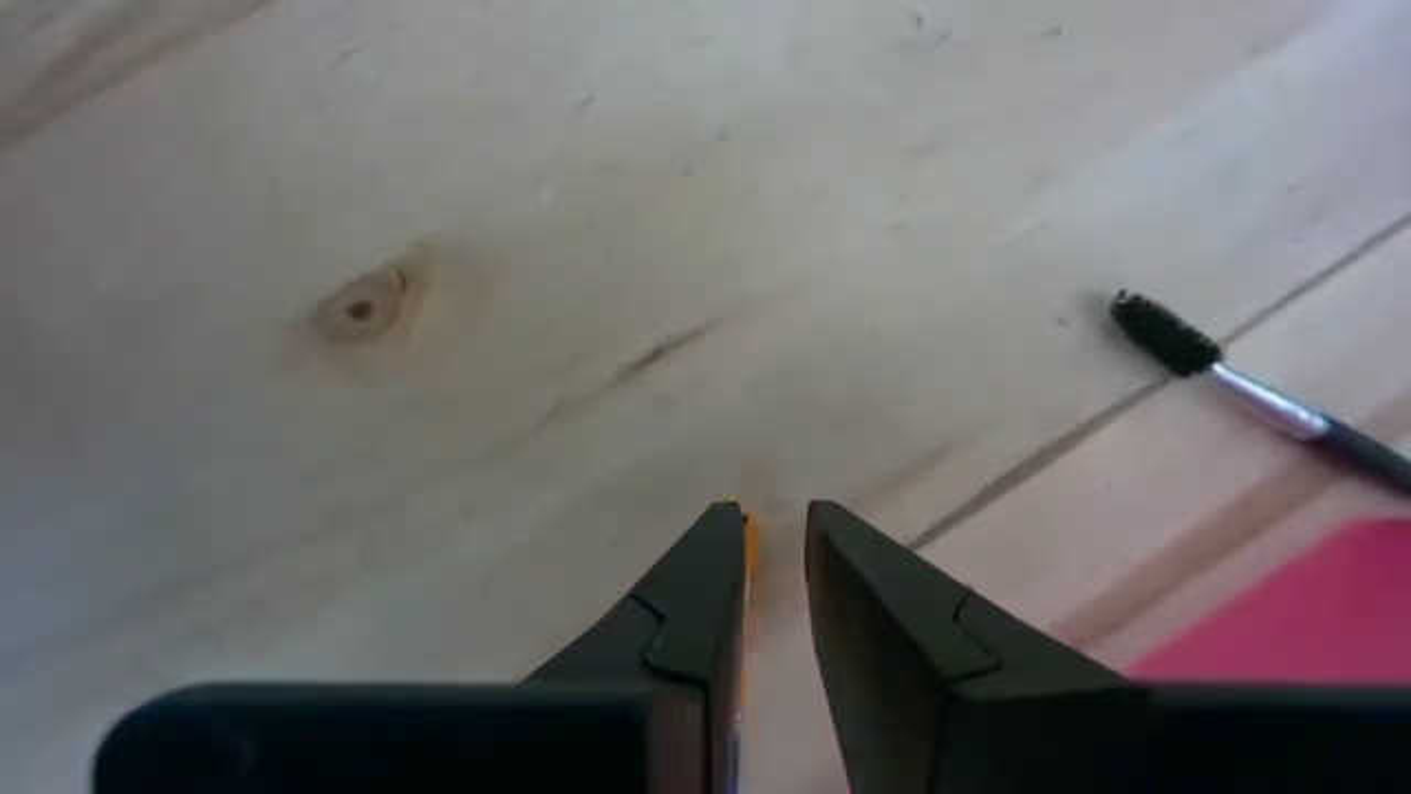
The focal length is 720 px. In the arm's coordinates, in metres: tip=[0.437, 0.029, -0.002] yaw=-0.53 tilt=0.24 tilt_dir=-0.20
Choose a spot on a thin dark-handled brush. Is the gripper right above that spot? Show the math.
Thin dark-handled brush: pixel (1162, 334)
Going straight down, the gripper lands at: (766, 513)
Gap right in the image ≈ 0.069 m
Gap up in the image ≈ 0.027 m
Image right, in the arm's axes = (cos(yaw), sin(yaw)) = (cos(-0.53), sin(-0.53)) = (0.863, -0.506)
Image up, in the arm's axes = (-sin(yaw), cos(yaw)) = (0.506, 0.863)
Move = gap right × image right + gap up × image up = 0.069 × (0.863, -0.506) + 0.027 × (0.506, 0.863) = (0.073, -0.012) m
Target = tip + move = (0.437, 0.029) + (0.073, -0.012) = (0.510, 0.017) m
Distance to move = √(0.073² + (-0.012)²) = 0.074 m
Lined up (within 0.02 m)? 0.074 ≥ 0.02, so no
